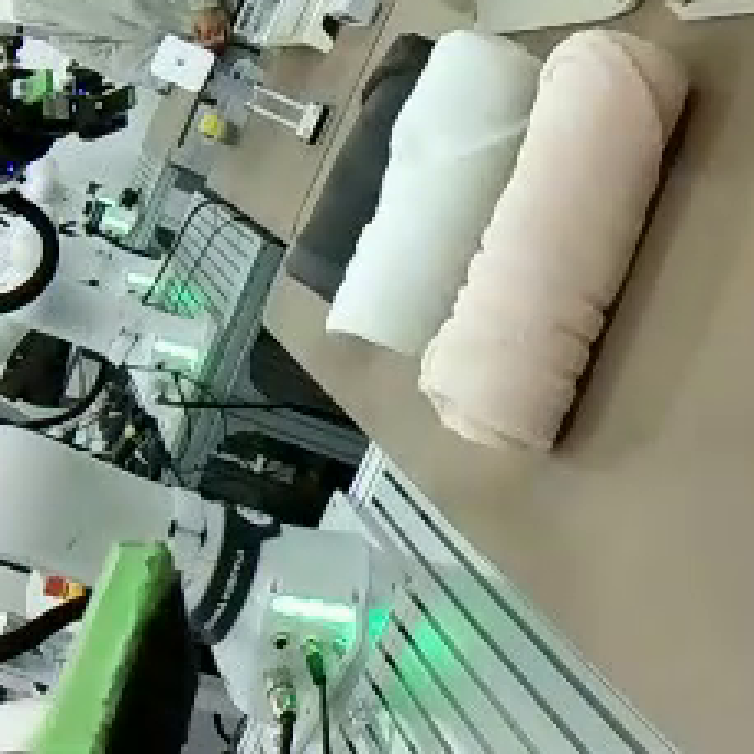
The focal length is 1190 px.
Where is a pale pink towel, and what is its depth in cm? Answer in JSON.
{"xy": [508, 357], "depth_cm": 56.8}
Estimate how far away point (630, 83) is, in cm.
57.4
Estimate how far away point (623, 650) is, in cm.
48.7
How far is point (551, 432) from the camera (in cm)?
58.3
